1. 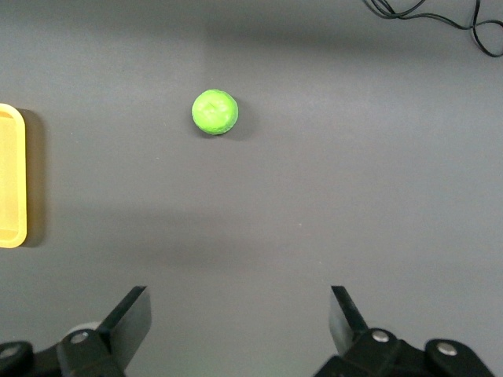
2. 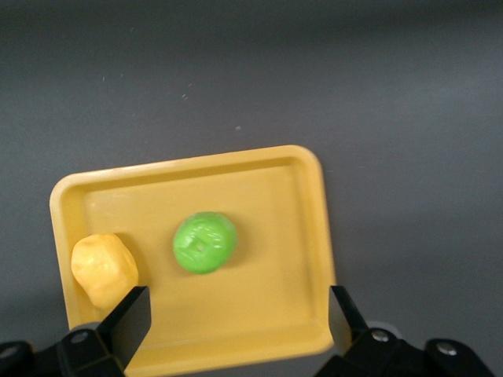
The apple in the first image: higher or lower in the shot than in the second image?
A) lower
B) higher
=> B
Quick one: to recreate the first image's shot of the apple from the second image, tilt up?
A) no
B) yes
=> A
